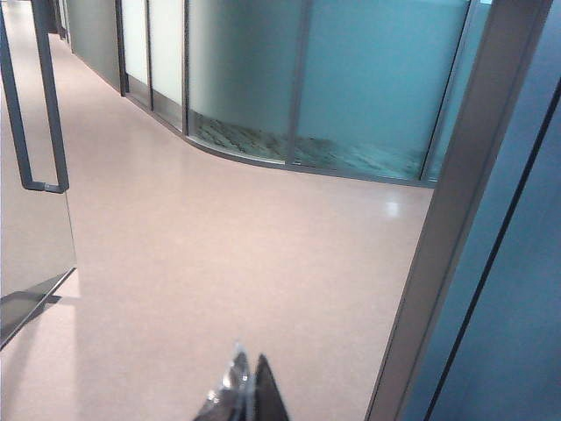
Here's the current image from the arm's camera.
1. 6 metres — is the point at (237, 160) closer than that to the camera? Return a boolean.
True
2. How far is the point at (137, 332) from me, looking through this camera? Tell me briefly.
Approximately 1.35 metres.
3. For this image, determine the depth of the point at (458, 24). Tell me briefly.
Estimated at 2.47 metres.
